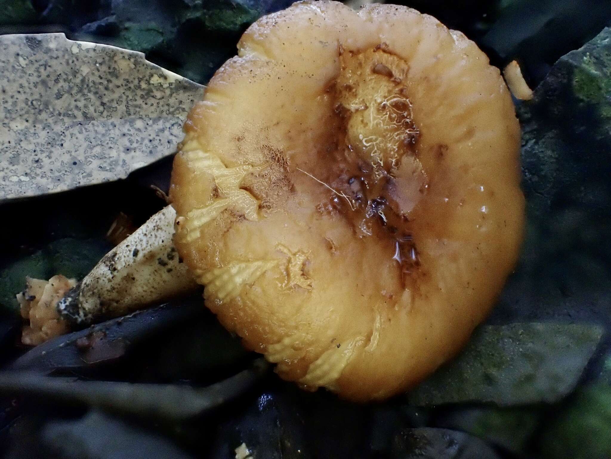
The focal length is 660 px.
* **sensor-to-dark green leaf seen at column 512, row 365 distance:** 92 millimetres
